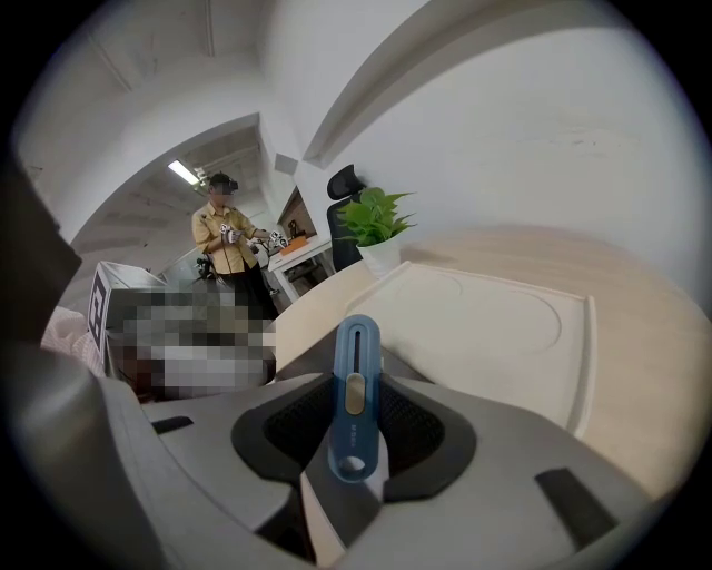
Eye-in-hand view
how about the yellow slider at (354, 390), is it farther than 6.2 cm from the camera yes
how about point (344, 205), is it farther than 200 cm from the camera no
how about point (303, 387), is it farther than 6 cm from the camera yes
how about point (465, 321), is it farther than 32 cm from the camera no
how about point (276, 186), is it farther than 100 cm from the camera yes
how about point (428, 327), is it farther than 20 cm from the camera no
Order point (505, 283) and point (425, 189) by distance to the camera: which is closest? point (505, 283)
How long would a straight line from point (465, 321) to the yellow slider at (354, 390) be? approx. 12 cm
